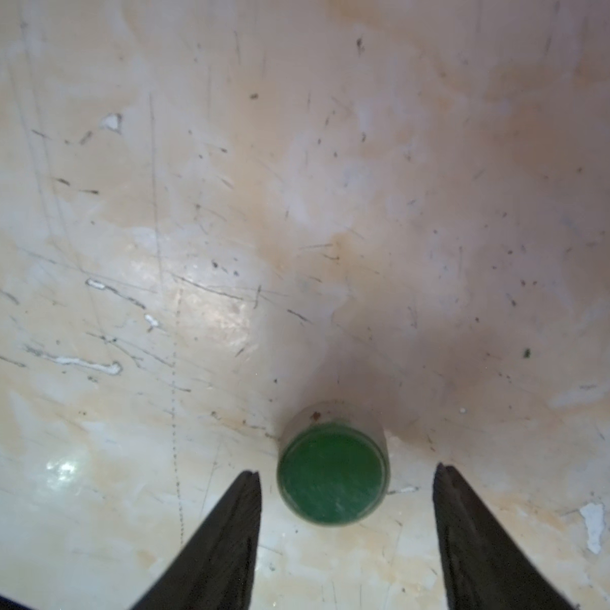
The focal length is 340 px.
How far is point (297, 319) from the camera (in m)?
0.099
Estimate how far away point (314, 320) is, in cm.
9.9
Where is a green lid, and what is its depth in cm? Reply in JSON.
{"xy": [332, 473], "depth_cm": 9.8}
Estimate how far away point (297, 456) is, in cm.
9.6
